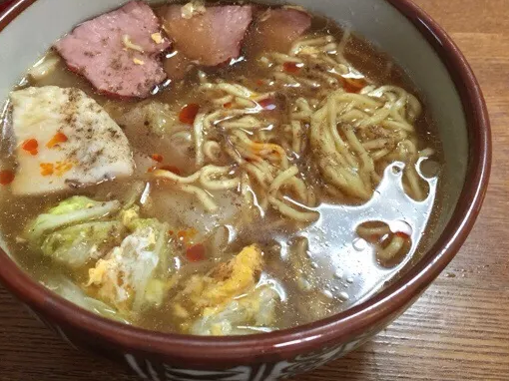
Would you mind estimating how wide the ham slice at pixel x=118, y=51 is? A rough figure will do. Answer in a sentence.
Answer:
The ham slice at pixel x=118, y=51 measures 5 centimeters across.
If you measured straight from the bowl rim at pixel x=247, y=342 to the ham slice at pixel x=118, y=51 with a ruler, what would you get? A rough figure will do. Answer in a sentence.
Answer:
The straight-line distance between the bowl rim at pixel x=247, y=342 and the ham slice at pixel x=118, y=51 is 17 centimeters.
